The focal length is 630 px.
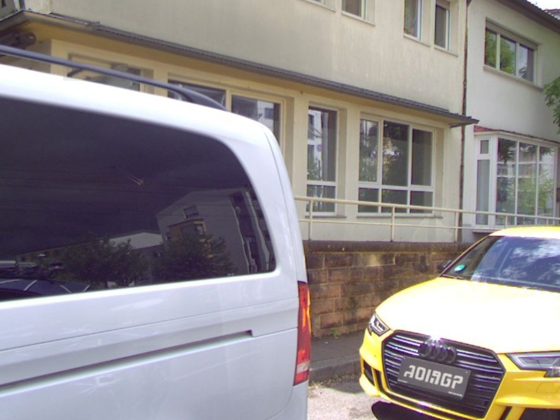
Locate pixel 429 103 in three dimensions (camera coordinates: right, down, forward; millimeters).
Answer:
(2978, -2059, 13010)

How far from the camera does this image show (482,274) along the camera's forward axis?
5.27 metres

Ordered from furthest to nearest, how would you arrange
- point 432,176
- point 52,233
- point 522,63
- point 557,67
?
point 557,67
point 522,63
point 432,176
point 52,233

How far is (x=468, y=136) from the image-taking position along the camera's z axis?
15877mm

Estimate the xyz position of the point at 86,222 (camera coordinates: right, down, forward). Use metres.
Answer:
(-0.53, 0.03, 1.67)

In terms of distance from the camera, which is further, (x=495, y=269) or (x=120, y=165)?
(x=495, y=269)

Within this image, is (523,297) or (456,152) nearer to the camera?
(523,297)

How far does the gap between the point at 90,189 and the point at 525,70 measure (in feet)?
65.8

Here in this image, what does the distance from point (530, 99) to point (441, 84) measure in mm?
5205

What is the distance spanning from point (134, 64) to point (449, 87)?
45.7 feet

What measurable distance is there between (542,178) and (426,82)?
6.95m

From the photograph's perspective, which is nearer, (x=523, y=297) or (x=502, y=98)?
(x=523, y=297)

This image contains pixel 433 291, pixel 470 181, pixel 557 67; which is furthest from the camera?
pixel 557 67

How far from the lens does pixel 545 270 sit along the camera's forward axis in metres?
6.25

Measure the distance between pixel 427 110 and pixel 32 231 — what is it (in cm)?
1277

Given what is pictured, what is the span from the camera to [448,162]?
1508cm

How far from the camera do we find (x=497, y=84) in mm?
17091

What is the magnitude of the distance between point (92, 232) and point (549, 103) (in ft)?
66.1

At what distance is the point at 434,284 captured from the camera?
5037mm

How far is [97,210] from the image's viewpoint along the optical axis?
66.3 inches

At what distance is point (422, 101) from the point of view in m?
12.9

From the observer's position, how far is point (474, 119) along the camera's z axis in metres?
14.8

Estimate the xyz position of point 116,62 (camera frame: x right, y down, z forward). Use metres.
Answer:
(-0.51, -0.44, 1.92)
